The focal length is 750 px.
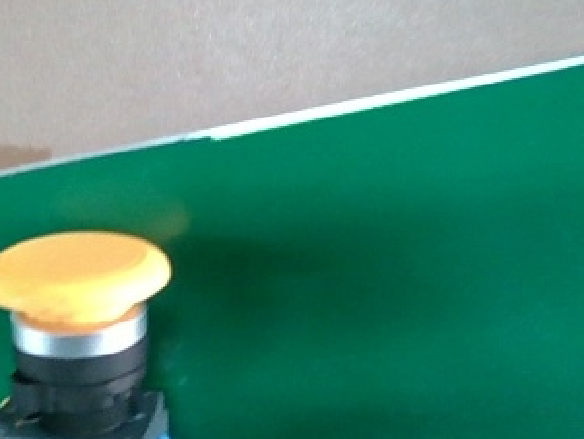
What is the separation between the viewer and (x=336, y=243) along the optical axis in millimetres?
172

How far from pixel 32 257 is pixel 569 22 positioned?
17.0 cm

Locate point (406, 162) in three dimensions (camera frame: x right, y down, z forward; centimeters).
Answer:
(2.5, -1.2, 16.9)

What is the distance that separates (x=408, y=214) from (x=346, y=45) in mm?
83

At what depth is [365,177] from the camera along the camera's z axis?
17.0 cm

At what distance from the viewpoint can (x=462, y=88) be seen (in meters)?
0.17

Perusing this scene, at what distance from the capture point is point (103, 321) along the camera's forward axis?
0.15 meters

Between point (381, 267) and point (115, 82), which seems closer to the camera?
point (381, 267)

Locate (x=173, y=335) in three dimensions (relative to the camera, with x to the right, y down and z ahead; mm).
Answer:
(-28, 27, 175)

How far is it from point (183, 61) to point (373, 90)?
0.197 feet

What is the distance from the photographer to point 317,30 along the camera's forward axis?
9.22 inches

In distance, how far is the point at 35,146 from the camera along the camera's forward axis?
24.1 cm

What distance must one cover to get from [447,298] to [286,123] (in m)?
0.05

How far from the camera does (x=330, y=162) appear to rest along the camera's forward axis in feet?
0.56

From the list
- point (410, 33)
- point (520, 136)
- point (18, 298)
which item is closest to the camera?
point (18, 298)

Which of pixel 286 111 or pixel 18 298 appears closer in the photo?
pixel 18 298

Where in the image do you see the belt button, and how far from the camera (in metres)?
(74,420), 0.152 metres

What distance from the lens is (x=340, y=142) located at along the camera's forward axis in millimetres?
169
